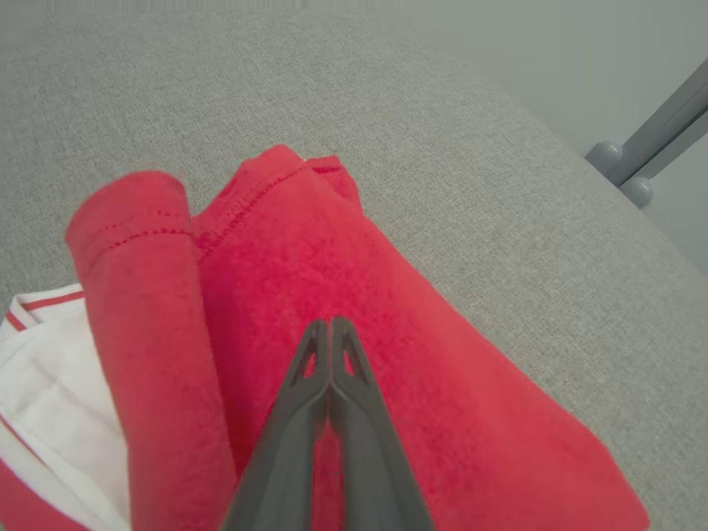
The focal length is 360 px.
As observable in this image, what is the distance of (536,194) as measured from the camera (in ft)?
0.804

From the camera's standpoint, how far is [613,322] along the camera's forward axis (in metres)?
0.203

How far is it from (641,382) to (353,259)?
162 mm

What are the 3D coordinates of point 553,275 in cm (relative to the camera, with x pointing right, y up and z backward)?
(10.9, -0.6, -20.9)

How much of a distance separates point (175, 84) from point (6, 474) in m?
0.221

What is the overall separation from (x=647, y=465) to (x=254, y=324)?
185 millimetres

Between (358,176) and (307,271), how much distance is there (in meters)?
0.095

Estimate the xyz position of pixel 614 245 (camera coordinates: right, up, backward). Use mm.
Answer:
(161, 12, -239)

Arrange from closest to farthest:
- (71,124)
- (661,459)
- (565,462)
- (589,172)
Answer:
(565,462)
(661,459)
(71,124)
(589,172)

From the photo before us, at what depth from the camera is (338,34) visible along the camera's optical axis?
0.969 ft

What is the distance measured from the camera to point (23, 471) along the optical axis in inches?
4.17

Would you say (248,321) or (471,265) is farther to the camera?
(471,265)

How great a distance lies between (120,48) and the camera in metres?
0.237

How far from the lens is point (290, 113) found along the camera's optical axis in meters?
0.232

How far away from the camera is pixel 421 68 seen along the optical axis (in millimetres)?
298

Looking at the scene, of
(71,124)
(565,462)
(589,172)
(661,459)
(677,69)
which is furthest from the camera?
(677,69)

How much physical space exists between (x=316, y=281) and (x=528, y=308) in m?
0.118

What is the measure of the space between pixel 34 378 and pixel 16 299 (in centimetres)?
4.5

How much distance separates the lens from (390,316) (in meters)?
0.132

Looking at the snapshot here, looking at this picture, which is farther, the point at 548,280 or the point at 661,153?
the point at 661,153

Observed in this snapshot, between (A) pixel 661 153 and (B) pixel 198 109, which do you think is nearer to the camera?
(B) pixel 198 109

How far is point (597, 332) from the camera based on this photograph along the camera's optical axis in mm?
196

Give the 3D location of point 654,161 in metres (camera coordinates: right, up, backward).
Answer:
(0.380, 0.132, -0.495)
